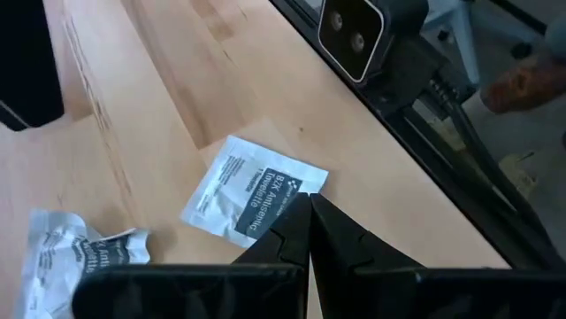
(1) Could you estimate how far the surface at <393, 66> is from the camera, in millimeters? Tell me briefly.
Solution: The distance from the camera to the surface at <393, 66> is 142 millimeters.
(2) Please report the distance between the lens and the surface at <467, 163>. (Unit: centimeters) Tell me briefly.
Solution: The range from the camera to the surface at <467, 163> is 14.4 centimeters.
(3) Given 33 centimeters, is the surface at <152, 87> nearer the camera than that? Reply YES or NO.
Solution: YES.
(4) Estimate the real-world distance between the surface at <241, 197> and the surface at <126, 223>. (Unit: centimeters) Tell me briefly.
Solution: Taking depth into account, the surface at <241, 197> and the surface at <126, 223> are 5.7 centimeters apart.
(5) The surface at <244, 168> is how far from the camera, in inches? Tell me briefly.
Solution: The distance from the camera to the surface at <244, 168> is 5.9 inches.
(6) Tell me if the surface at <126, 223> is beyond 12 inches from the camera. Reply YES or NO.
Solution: NO.
